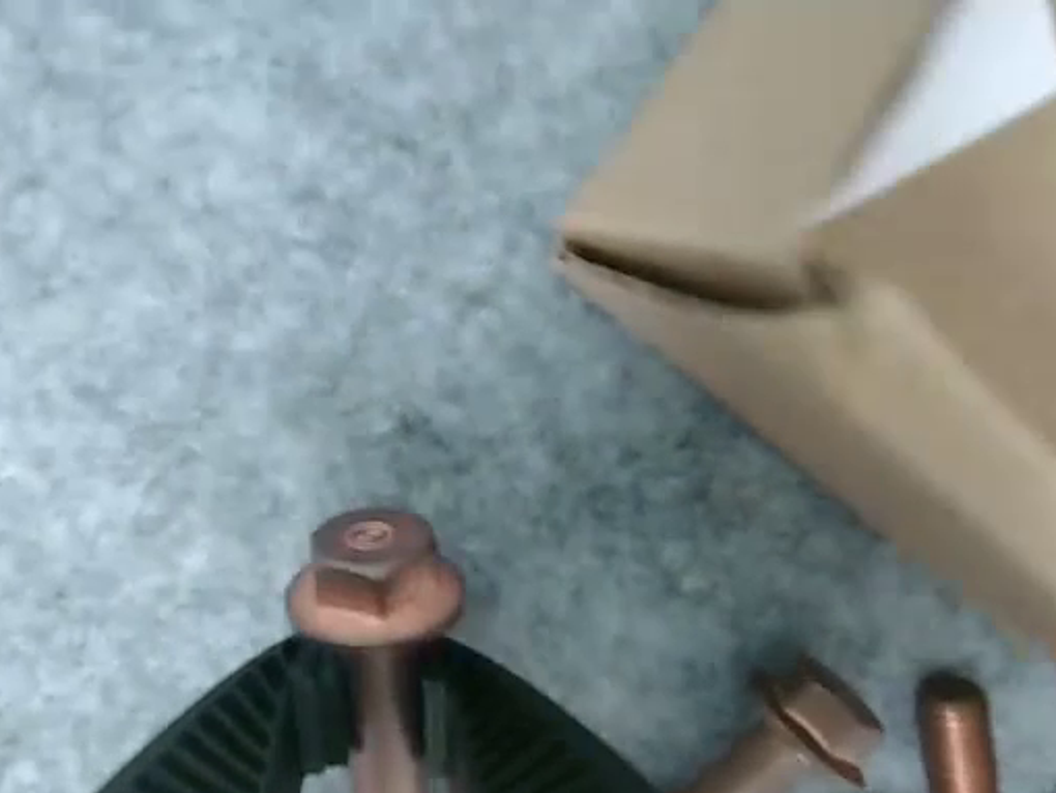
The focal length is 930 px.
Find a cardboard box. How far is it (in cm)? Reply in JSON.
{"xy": [903, 340], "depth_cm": 5.2}
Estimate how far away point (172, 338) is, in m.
0.12
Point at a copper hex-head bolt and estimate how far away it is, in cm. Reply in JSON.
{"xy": [816, 725], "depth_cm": 12.7}
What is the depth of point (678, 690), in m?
0.14
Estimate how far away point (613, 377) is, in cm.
12.2
